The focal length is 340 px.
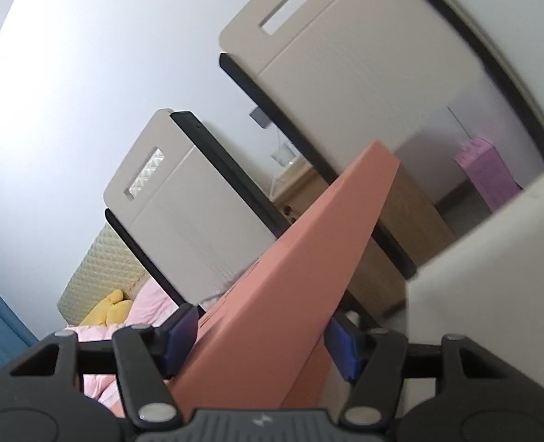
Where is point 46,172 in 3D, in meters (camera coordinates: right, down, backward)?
(-1.394, -0.312, -1.827)

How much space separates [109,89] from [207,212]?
4.213ft

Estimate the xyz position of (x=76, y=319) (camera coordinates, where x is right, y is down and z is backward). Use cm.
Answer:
(-138.4, 69.9, -213.2)

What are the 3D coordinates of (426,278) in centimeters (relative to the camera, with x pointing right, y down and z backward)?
(24.7, 9.1, -51.4)

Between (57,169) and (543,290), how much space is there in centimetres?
221.8

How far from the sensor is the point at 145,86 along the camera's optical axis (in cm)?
147.9

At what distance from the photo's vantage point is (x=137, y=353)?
0.080 metres

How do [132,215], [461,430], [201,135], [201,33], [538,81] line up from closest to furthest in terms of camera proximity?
[461,430]
[538,81]
[201,135]
[132,215]
[201,33]

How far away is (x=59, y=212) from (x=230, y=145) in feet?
4.123

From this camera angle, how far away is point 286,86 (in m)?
0.525

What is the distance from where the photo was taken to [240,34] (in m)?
0.520

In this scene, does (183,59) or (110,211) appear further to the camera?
(183,59)

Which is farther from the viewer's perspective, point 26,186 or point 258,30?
point 26,186

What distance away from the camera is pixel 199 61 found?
138.2 cm

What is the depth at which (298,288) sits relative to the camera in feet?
0.419

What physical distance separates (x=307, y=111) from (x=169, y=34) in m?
1.184

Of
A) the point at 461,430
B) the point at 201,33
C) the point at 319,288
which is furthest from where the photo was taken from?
the point at 201,33

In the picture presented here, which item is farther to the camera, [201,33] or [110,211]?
[201,33]

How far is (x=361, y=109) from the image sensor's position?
0.501 meters

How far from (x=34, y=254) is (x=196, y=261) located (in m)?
2.151

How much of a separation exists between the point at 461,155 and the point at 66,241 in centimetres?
221.9

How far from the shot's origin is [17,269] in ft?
7.556

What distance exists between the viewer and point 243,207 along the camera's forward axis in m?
0.626
